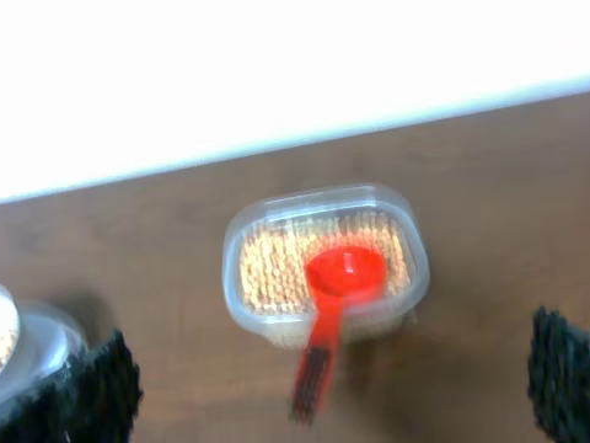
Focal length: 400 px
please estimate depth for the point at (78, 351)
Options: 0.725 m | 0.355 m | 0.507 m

0.355 m

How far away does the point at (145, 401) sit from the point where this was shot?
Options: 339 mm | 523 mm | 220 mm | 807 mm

339 mm

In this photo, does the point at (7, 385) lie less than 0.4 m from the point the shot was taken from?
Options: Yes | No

Yes

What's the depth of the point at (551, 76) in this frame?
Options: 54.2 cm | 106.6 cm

54.2 cm

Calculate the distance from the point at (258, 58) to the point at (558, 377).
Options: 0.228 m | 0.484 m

0.484 m

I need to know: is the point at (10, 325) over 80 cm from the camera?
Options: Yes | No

No

